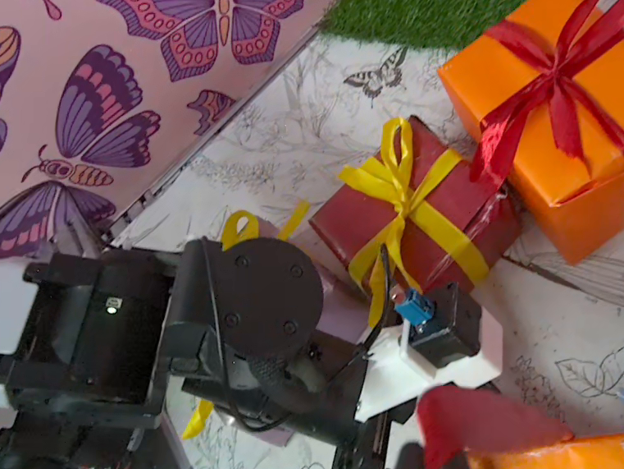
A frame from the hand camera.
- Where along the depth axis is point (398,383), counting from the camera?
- roughly 31.8 centimeters
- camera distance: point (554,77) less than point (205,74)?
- yes
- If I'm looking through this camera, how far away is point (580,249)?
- roughly 43.2 centimeters
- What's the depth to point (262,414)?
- roughly 32.2 centimeters
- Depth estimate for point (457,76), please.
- roughly 46.0 centimeters
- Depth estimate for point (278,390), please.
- roughly 29.1 centimeters
